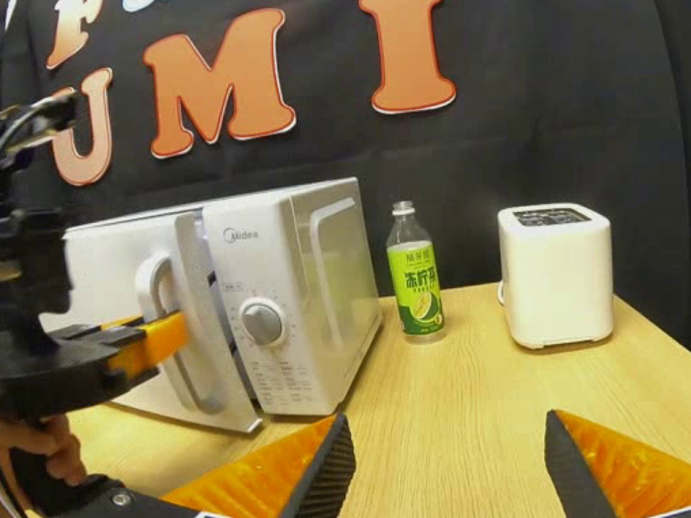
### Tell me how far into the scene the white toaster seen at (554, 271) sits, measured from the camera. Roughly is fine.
418 mm

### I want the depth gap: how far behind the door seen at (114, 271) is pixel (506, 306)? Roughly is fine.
155 mm

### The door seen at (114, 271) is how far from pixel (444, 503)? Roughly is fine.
348 mm

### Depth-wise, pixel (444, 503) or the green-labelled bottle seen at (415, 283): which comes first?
pixel (444, 503)

